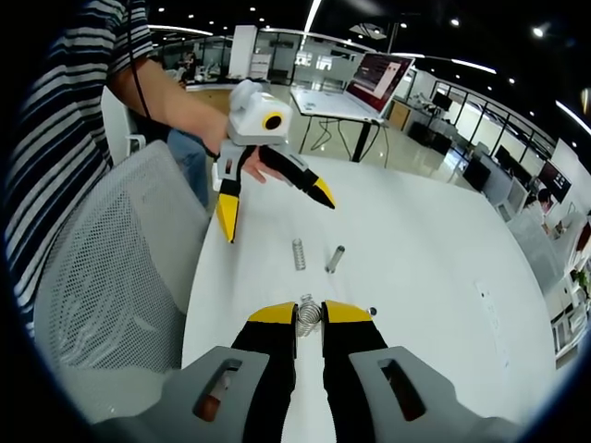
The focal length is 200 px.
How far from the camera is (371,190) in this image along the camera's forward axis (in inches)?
19.23

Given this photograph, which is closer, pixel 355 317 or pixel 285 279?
pixel 355 317

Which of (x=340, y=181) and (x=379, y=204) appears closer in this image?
(x=379, y=204)

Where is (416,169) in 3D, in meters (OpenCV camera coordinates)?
(1.978, -0.844, 2.683)

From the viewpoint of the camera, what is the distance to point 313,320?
112 mm

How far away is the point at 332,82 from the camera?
4.174 m

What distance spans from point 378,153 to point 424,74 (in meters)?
3.847

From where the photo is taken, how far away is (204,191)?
127.0cm

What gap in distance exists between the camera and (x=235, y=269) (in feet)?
0.909

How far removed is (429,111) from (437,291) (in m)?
5.460

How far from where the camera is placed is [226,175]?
20.4 centimetres

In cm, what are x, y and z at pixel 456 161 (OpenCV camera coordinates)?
(415.0, -154.1, 361.2)

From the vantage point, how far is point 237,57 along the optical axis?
12.207 feet

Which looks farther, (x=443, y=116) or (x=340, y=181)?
(x=443, y=116)

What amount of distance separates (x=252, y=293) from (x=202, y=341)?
0.330 ft

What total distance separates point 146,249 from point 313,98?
0.654 m

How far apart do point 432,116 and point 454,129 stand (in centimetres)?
76.6

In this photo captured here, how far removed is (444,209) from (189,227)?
0.685 meters

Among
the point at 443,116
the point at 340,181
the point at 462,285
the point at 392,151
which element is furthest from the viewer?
the point at 443,116

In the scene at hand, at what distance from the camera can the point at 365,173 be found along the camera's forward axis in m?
0.549

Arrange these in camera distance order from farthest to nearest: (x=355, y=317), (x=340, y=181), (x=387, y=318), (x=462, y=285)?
(x=340, y=181), (x=462, y=285), (x=387, y=318), (x=355, y=317)

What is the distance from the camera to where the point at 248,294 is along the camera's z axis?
0.253m

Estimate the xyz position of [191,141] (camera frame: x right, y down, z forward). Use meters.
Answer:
(-0.677, -0.510, 1.068)
